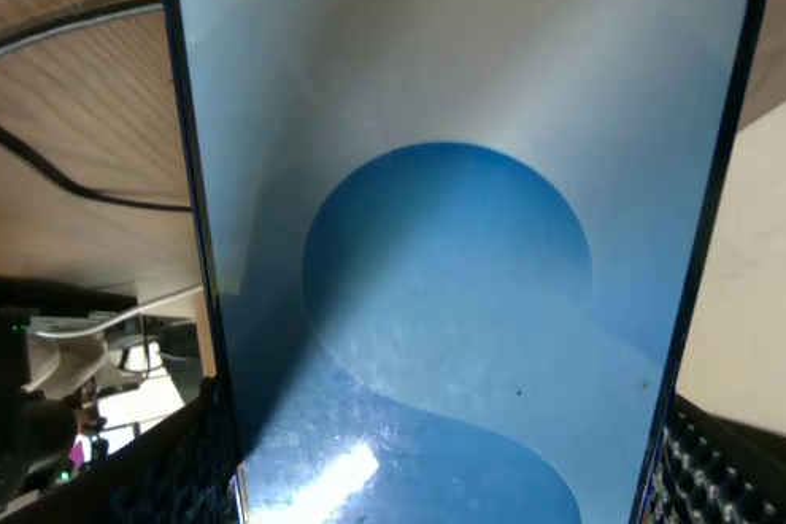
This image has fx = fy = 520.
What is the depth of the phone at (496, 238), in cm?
7.8
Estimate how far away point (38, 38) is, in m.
0.174
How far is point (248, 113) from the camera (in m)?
0.072
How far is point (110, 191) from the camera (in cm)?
31.4
